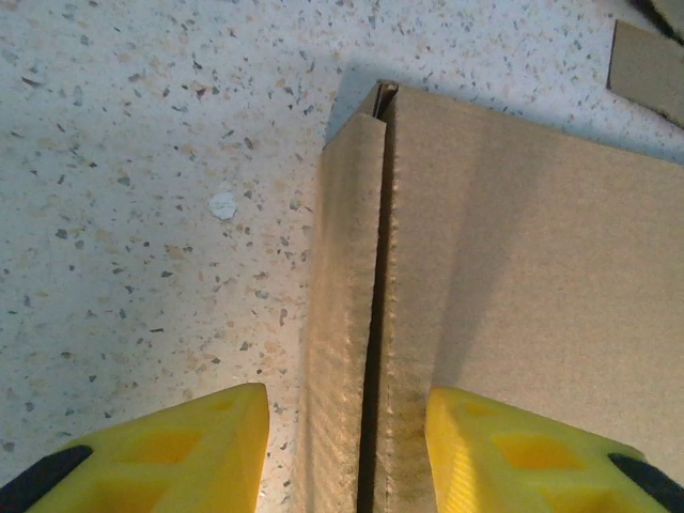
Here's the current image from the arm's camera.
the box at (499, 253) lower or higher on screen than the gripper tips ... higher
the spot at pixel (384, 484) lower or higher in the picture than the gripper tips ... lower
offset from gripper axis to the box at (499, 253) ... 4 cm right and 2 cm up
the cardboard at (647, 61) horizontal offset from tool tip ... 14 cm right
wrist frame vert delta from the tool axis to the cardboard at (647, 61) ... 7 cm up
